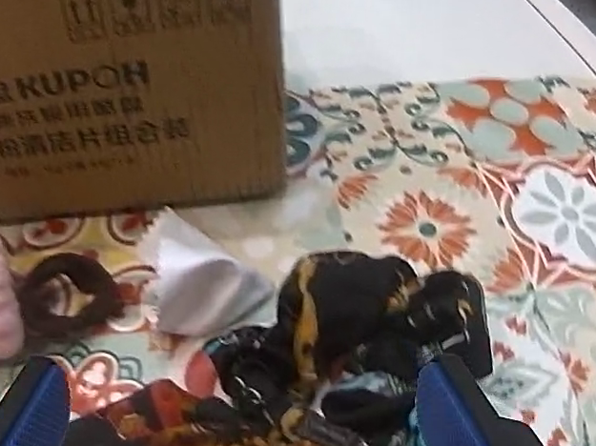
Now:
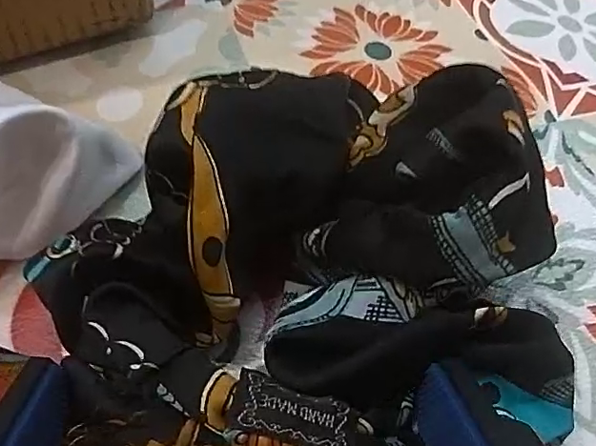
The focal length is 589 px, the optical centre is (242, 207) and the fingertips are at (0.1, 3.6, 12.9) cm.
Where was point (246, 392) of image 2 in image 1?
[305, 419]
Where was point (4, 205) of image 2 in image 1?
[191, 306]
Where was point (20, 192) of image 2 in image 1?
[201, 300]
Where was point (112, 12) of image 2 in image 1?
[259, 183]
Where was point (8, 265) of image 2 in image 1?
[185, 338]
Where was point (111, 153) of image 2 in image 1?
[255, 283]
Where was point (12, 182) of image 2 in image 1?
[198, 294]
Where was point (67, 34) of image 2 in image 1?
[229, 193]
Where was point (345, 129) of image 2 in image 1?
[388, 292]
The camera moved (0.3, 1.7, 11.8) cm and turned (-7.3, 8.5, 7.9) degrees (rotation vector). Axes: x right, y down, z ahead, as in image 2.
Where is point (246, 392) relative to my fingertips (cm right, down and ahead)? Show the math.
In image 1: (305, 419)
Lens distortion: too large to triangulate
Depth ≈ 10.0 cm
Right of the camera = (x - centre x) × depth / focal length = (246 - 242) × 10.0 / 589 = 0.1 cm
Down from the camera = (y - centre y) × depth / focal length = (392 - 207) × 10.0 / 589 = 3.1 cm
From the fingertips = (right, down, depth) - fingertips = (0.1, 3.1, 10.0) - (0.1, 3.6, 12.9) = (0.0, -0.5, -2.9) cm
Would closing now pinch that exact spot? maybe
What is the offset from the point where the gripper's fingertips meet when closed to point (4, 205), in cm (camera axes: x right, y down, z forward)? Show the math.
In image 1: (191, 306)
Lens distortion: too large to triangulate
Depth ≈ 14.1 cm
Right of the camera ≈ -6.0 cm
Down from the camera ≈ 0.0 cm
From the fingertips = (right, down, depth) - fingertips = (-6.0, 0.0, 14.1) - (0.1, 3.6, 12.9) = (-6.1, -3.6, 1.2) cm
Would closing now pinch that exact spot? no
